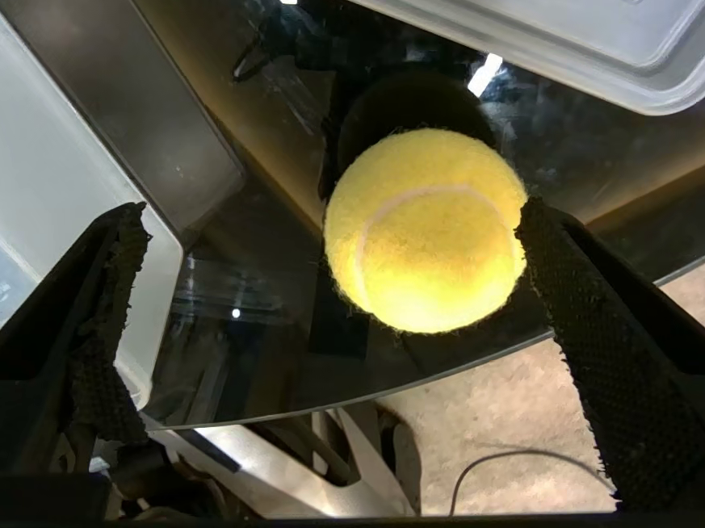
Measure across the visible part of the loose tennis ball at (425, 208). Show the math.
True size ≈ 6.3 cm
Endpoints: (422, 333), (427, 128)
Apparent size = sqrt((427 - 422)^2 + (333 - 128)^2) = 205 px
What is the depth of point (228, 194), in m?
0.216
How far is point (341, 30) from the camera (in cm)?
17.3
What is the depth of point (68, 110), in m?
0.200
